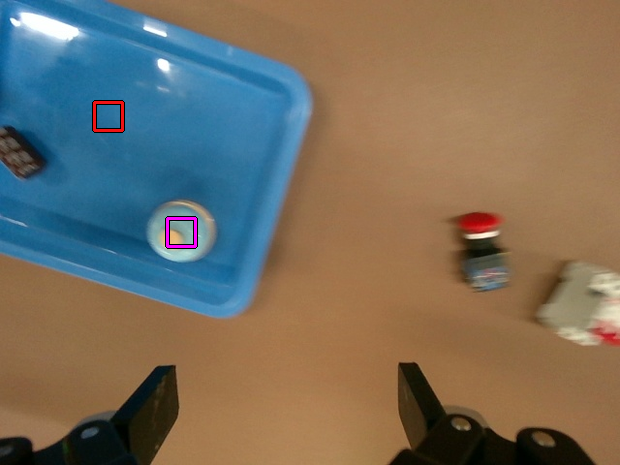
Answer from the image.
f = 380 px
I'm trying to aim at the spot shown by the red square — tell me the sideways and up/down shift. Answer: Left 0.194 m, up 0.153 m.
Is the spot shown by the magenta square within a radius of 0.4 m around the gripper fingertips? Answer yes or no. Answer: Yes.
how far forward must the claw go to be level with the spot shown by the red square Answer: 0.234 m.
